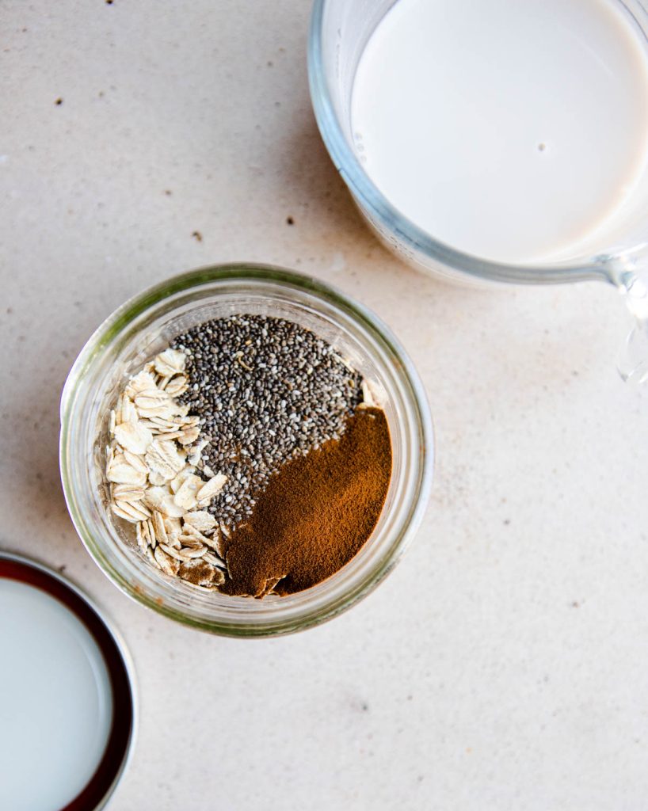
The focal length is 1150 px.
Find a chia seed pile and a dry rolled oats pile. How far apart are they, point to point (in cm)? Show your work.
Chia seed pile: at (262, 400), depth: about 27.4 cm
Dry rolled oats pile: at (164, 474), depth: about 27.0 cm
Gap in the image plane: about 2.9 cm
Depth gap = 27.4 - 27.0 = 0.4 cm
Total distance = sqrt(gap in the image plane^2 + depth gap^2) = sqrt(2.9^2 + 0.4^2) = 2.9 cm
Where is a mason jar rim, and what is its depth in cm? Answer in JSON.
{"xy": [196, 285], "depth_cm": 27.0}
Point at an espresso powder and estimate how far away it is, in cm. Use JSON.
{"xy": [313, 513], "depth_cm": 26.6}
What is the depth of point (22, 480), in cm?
29.3
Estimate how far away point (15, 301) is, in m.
0.294
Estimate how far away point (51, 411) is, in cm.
29.2
